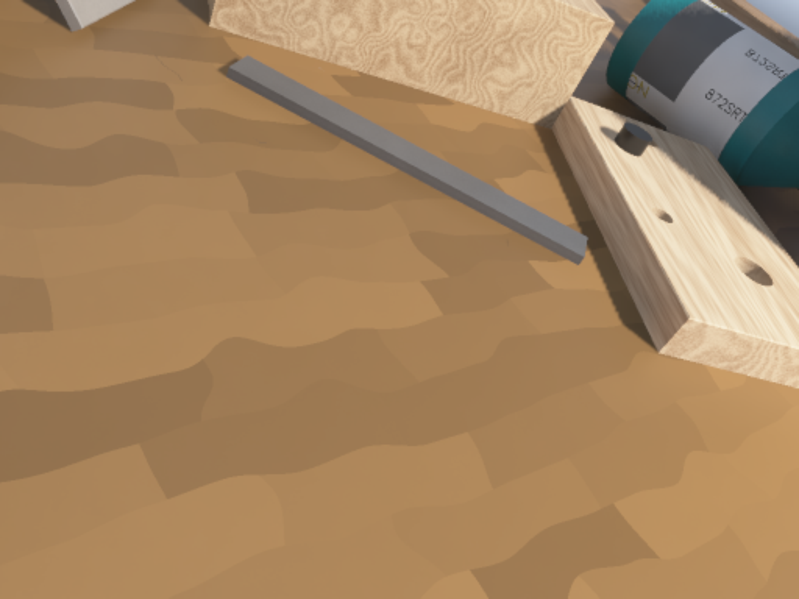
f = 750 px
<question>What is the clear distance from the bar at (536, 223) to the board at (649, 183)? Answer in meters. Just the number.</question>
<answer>0.013</answer>
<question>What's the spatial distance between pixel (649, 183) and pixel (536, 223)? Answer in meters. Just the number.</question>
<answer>0.064</answer>
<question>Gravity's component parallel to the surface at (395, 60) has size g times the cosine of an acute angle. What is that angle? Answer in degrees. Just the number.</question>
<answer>0</answer>
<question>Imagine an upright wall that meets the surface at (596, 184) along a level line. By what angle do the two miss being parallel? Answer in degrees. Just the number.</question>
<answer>0</answer>
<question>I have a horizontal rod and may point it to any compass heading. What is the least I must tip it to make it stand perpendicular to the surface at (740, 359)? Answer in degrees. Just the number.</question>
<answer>0</answer>
